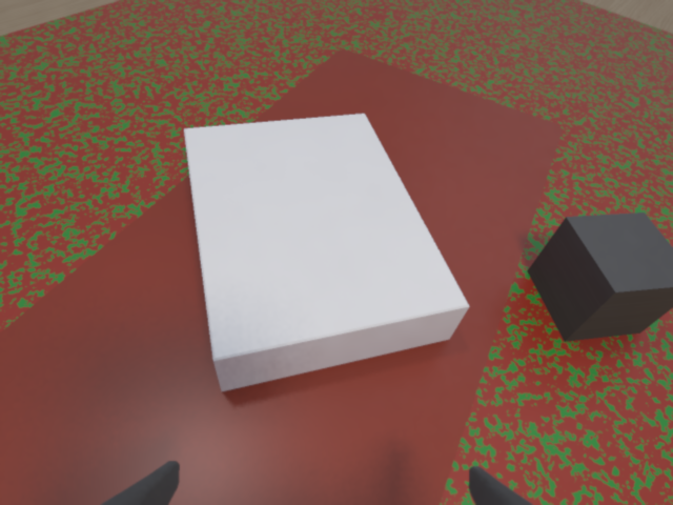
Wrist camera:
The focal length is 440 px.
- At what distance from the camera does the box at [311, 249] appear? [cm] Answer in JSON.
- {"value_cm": 21.4}
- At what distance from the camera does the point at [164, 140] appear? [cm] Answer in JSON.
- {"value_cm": 30.6}
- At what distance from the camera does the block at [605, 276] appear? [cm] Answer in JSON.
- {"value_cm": 20.4}
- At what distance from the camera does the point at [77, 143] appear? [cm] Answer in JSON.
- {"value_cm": 29.5}
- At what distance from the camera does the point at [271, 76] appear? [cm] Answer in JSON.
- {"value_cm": 37.1}
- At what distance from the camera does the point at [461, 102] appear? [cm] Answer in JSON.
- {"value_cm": 37.3}
